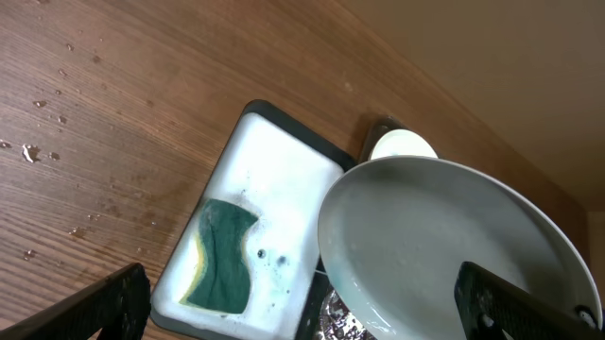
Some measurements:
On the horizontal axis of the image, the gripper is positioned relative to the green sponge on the right.
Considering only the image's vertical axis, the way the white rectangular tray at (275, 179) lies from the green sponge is up.
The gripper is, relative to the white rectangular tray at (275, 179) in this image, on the right.
